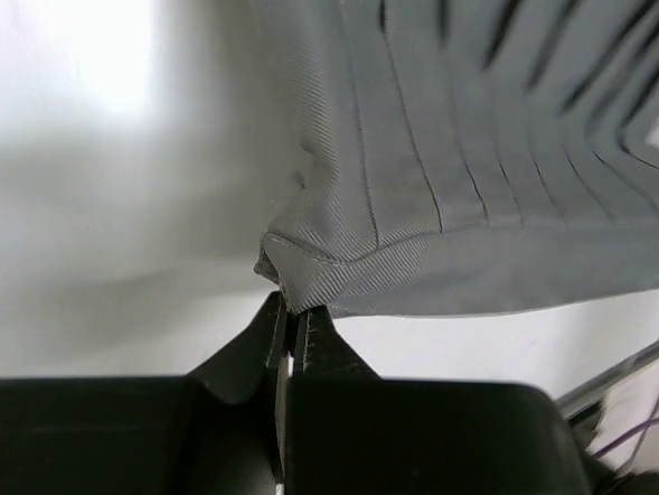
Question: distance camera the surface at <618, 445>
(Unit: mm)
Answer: Approx. 680 mm.

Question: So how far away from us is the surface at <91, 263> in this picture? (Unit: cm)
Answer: Approx. 17.9 cm.

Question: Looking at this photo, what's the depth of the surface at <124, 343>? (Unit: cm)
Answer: Approx. 20.0 cm.

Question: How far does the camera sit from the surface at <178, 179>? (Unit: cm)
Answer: Approx. 18.7 cm.

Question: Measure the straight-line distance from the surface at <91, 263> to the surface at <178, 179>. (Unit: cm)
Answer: Approx. 5.0 cm.

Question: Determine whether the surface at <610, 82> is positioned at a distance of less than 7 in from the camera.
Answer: Nope.

